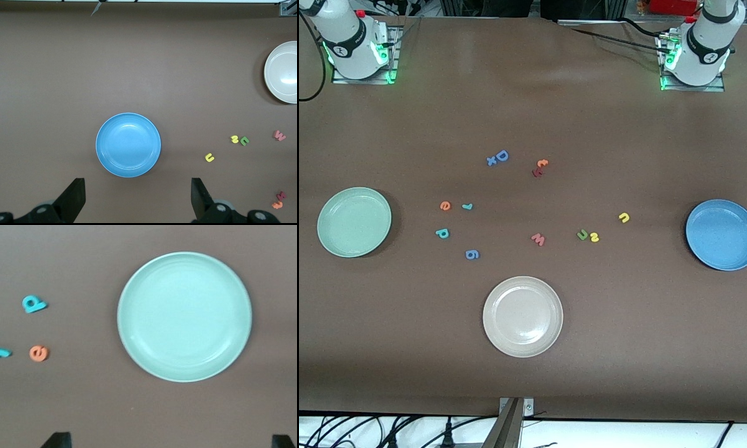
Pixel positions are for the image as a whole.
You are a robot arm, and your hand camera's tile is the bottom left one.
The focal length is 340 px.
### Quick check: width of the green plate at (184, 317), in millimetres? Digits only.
201

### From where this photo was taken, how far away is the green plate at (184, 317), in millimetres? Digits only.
530

